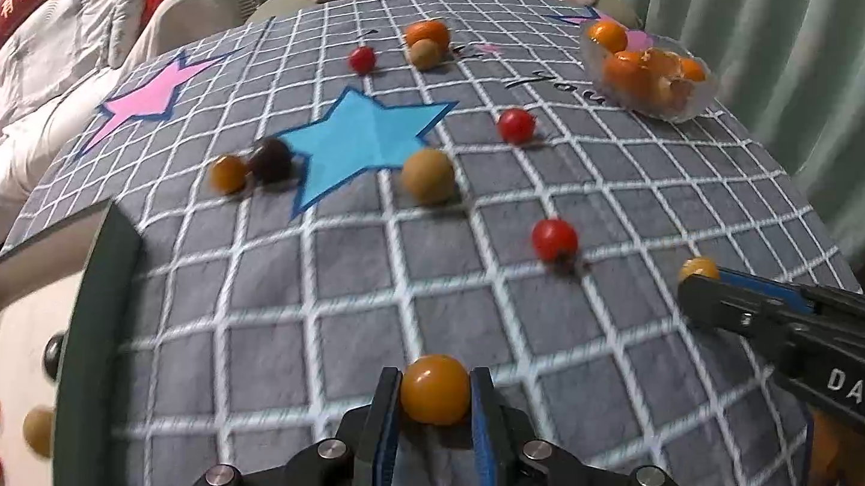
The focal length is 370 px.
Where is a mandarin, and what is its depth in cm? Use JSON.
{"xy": [428, 33], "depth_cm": 25.6}
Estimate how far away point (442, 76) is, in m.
0.256
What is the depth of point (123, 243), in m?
0.150
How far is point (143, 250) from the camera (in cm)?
16.5
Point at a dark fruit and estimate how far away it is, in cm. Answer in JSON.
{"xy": [272, 160], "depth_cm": 17.9}
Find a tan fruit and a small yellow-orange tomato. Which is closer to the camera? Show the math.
Tan fruit: at (428, 175), depth ≈ 16.4 cm
Small yellow-orange tomato: at (436, 401), depth ≈ 10.7 cm
Comparison: 10.7 < 16.4
Answer: small yellow-orange tomato
